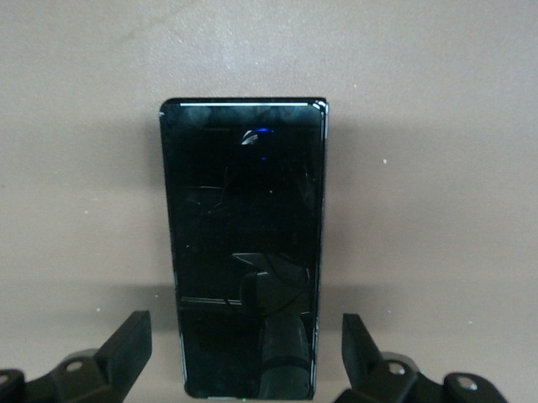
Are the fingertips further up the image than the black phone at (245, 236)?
no
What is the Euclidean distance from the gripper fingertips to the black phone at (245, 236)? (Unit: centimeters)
4.6 centimeters
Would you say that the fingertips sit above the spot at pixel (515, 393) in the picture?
yes
